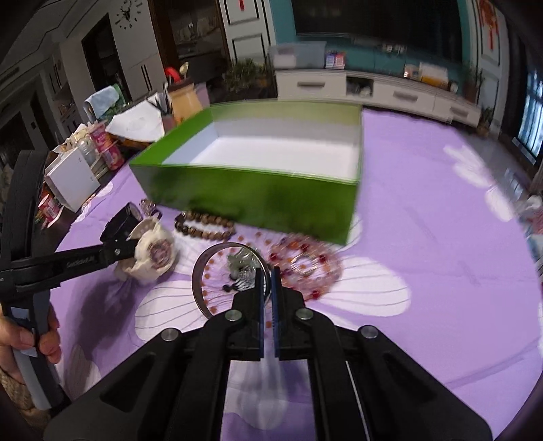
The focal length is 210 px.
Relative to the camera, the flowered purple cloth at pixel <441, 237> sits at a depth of 0.17 m.
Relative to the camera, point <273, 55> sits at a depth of 1.35 m.
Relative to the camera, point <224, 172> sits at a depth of 0.17 m.
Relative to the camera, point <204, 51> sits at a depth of 2.51 m.
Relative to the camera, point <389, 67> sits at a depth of 1.32 m.
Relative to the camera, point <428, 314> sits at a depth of 0.12 m.
